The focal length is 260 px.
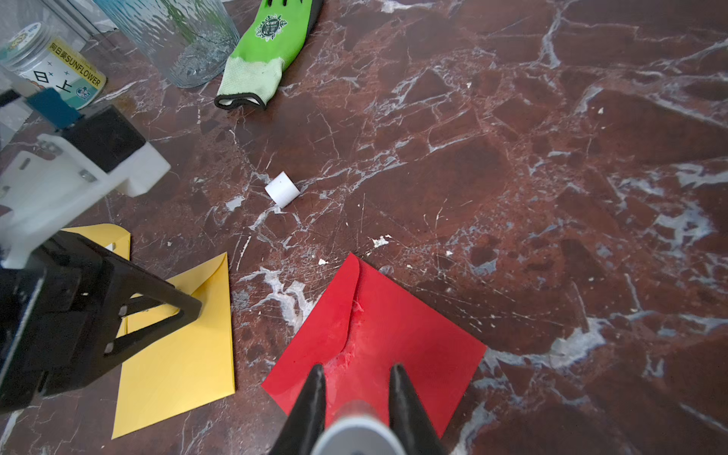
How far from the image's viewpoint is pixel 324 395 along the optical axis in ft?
0.260

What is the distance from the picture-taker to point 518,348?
0.156 m

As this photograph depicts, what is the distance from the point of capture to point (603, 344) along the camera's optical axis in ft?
0.482

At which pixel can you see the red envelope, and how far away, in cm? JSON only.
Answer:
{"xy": [399, 316], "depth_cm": 17.9}

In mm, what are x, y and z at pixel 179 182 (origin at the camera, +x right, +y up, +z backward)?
(-204, 51, -297)

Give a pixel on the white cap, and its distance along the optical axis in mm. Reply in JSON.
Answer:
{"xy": [283, 188], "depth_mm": 226}

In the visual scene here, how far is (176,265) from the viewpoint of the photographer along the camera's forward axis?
25.0 cm

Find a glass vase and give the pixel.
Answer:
(177, 38)

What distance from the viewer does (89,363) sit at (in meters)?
0.143

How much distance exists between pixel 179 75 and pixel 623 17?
50.2 cm

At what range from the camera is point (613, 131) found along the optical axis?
0.631 ft

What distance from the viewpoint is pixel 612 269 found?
16.0 centimetres

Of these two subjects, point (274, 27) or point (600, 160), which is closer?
point (600, 160)

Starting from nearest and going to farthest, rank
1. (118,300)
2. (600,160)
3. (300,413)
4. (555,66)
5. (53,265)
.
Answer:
(300,413), (53,265), (118,300), (600,160), (555,66)

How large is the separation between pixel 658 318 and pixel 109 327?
1.040 feet

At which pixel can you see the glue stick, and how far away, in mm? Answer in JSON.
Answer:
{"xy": [356, 433], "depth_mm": 69}

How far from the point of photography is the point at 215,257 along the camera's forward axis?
0.788 ft

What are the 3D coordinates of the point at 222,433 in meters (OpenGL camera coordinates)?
(-0.094, -0.135, -0.181)

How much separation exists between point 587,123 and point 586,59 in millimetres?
66

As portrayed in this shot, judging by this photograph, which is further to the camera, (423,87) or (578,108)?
(423,87)

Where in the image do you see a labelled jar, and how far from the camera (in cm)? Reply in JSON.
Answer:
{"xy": [59, 66], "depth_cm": 39.3}

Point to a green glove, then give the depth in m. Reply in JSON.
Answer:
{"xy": [271, 38], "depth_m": 0.338}

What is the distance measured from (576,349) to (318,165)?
0.231 m
